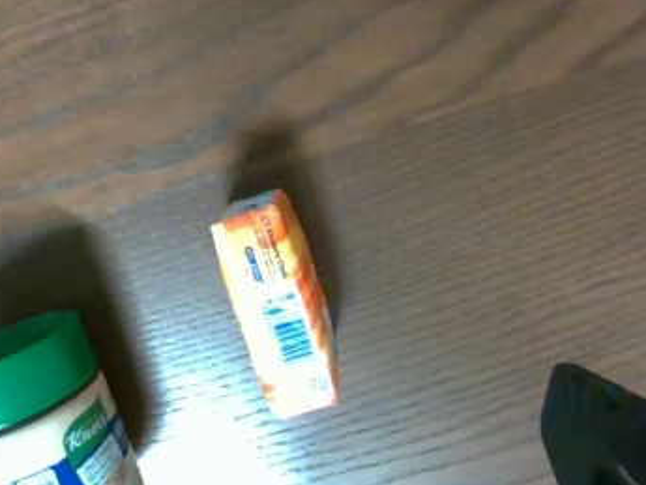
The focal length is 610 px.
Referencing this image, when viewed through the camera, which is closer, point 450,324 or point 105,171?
point 105,171

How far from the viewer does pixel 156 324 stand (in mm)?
260

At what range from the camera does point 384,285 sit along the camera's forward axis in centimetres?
26.7

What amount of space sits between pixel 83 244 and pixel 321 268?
4.05 inches

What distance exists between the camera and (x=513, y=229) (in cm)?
26.8

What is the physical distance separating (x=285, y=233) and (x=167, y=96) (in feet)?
0.28

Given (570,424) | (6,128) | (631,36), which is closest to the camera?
(570,424)

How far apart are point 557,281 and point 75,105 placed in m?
0.21

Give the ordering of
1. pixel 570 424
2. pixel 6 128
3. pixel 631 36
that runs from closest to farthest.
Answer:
pixel 570 424 → pixel 6 128 → pixel 631 36

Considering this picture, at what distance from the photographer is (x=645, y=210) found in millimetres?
272

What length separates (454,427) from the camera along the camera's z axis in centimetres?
28.2

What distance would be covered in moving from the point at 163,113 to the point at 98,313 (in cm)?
9.2

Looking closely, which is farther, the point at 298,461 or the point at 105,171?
the point at 298,461

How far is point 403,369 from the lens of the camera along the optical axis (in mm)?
275

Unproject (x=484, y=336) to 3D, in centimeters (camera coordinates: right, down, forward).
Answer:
(6.6, 3.9, 27.5)

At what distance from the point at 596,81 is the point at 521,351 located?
4.52 inches

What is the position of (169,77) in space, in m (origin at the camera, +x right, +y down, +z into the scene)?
(-0.064, -0.068, 0.242)

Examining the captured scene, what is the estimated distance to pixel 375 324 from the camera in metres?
0.27

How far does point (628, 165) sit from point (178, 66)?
188 mm

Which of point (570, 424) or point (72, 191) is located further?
point (72, 191)

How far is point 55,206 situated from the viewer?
24.6 cm

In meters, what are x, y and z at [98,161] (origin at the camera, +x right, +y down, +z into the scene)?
(-0.095, -0.034, 0.245)

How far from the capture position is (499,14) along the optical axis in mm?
252
